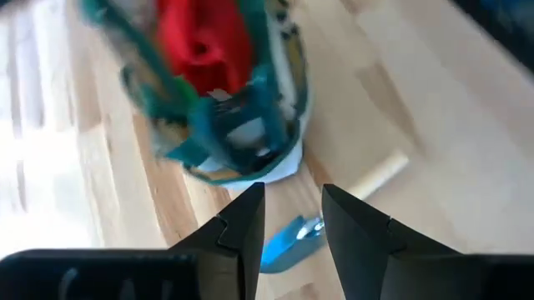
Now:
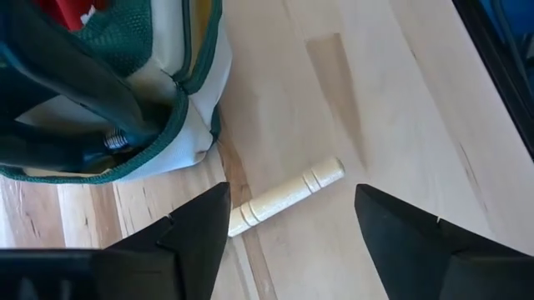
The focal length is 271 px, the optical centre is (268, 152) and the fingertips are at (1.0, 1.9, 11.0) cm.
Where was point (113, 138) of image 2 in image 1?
[261, 150]
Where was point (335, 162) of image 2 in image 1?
[400, 154]
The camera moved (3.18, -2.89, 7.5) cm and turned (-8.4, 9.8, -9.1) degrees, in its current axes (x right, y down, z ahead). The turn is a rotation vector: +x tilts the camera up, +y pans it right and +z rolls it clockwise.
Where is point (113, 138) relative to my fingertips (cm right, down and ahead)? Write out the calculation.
In image 1: (261, 150)
Lens distortion: small
Without the rotation = (261, 150) rotated by (8.4, -9.8, 9.1) degrees = (217, 105)
Parallax in x = 217 − 113 = 104 px
Pixels from centre = 217 − 268 = -51 px
Depth = (focal length × move right − pixels from centre × move ahead) / parallax = (271 × 3.18 − (-51) × 7.5) / 104 = (861.78 − (-382.5)) / 104 = 1244.28 / 104 = 12.0 cm
Right of the camera = (x − centre x) × depth / focal length = (113 − 268) × 12.0 / 271 = -6.9 cm
Down from the camera = (y − centre y) × depth / focal length = (138 − 152) × 12.0 / 271 = -0.6 cm
From the fingertips = (right, down, depth) − fingertips = (-6.9, -0.6, 12.0) − (1.0, 1.9, 11.0) = (-7.9, -2.5, 1.0) cm
Between the fingers? no
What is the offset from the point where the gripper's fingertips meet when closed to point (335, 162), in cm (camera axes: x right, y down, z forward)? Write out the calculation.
In image 1: (400, 154)
Lens distortion: small
Without the rotation = (400, 154) rotated by (8.4, -9.8, 9.1) degrees = (348, 131)
Parallax in y = 131 − 162 = -31 px
Pixels from centre = 131 − 152 = -21 px
Depth = (focal length × move down − pixels from centre × move ahead) / parallax = (271 × (-2.89) − (-21) × 7.5) / (-31) = (-783.19 − (-157.5)) / (-31) = -625.69 / (-31) = 20.2 cm
Right of the camera = (x − centre x) × depth / focal length = (335 − 268) × 20.2 / 271 = 5.0 cm
Down from the camera = (y − centre y) × depth / focal length = (162 − 152) × 20.2 / 271 = 0.7 cm
From the fingertips = (right, down, depth) − fingertips = (5.0, 0.7, 20.2) − (1.0, 1.9, 11.0) = (4.0, -1.2, 9.2) cm
Between the fingers? no
